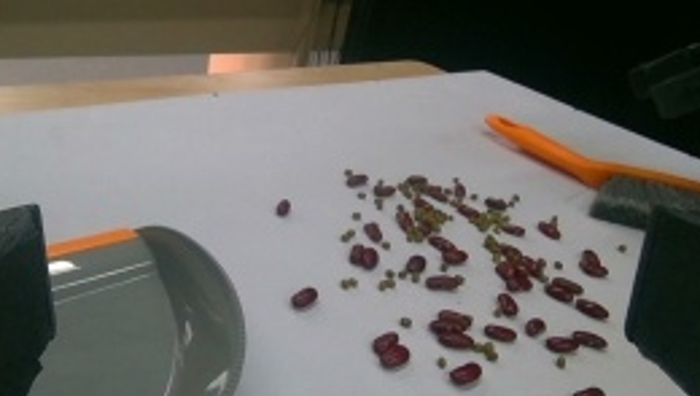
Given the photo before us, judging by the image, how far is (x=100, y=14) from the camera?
152.5cm

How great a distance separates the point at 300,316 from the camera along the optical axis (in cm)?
26.2

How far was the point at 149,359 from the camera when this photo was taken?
8.33 inches

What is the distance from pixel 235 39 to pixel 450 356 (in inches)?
67.23

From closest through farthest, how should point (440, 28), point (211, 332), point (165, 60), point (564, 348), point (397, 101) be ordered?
point (211, 332) → point (564, 348) → point (397, 101) → point (440, 28) → point (165, 60)

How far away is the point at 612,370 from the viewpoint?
282 millimetres

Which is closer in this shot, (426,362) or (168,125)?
(426,362)

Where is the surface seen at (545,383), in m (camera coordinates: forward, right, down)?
(0.263, 0.083, 0.081)

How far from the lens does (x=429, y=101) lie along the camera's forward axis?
1.980 ft

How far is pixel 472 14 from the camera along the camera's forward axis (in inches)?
50.59

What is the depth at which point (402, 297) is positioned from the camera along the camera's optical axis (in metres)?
0.295

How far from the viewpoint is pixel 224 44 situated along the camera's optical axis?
1808mm

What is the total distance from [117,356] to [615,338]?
0.239 meters

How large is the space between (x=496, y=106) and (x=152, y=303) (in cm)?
48.6

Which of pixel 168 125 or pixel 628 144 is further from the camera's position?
pixel 628 144

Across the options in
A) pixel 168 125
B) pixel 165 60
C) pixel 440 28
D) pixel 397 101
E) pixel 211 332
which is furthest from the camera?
pixel 165 60

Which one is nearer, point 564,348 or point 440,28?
point 564,348

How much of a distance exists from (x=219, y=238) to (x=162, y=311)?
2.85 inches

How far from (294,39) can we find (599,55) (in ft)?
3.730

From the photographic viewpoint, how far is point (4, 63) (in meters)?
1.423

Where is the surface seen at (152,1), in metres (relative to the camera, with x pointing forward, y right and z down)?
(1.599, -0.558, -0.553)

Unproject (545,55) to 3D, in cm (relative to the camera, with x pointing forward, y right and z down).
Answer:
(113.0, 35.2, -26.1)

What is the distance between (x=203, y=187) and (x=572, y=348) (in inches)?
8.45
